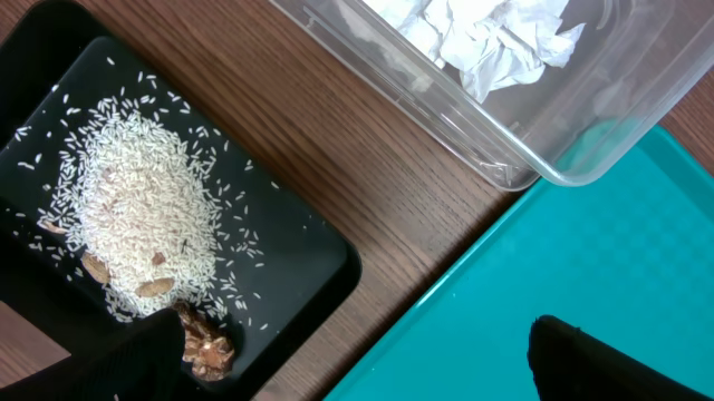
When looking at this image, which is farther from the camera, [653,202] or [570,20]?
[653,202]

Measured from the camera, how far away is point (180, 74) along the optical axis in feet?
0.88

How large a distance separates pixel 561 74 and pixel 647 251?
16.2 cm

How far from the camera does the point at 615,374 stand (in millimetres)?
65

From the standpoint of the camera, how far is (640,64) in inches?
10.23

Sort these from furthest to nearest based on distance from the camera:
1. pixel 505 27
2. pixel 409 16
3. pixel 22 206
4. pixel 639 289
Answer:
pixel 639 289 → pixel 22 206 → pixel 409 16 → pixel 505 27

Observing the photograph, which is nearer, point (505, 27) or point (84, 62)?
point (505, 27)

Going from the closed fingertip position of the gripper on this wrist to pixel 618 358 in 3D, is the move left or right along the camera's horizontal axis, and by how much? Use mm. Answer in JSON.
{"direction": "right", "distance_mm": 51}

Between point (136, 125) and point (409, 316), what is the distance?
9.96 inches

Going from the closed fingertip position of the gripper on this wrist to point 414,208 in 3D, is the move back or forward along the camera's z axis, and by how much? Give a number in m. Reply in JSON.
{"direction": "forward", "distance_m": 0.189}

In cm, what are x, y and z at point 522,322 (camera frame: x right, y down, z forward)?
(13.4, 9.8, 29.4)

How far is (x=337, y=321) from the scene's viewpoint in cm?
29.3

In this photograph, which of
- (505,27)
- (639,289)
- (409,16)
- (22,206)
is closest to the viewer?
(505,27)

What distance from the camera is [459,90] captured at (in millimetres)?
170

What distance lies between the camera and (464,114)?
10.25 inches

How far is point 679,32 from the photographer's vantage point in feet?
0.85

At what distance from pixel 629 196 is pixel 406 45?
0.24 meters

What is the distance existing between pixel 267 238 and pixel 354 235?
2.66 inches

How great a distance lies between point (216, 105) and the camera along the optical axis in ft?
0.89

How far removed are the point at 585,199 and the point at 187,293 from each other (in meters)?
0.32

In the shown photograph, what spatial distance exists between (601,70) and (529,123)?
0.208ft

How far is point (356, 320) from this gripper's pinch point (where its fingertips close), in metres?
0.21

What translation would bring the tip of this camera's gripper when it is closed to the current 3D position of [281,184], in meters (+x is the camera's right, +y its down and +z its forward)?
(-0.058, -0.047, 0.182)

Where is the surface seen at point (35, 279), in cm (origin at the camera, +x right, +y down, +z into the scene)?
(-24.4, 5.8, 27.0)

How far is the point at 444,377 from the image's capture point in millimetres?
296

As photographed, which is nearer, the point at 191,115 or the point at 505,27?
the point at 505,27

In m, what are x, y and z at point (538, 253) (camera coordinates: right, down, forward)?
(0.144, 0.041, 0.289)
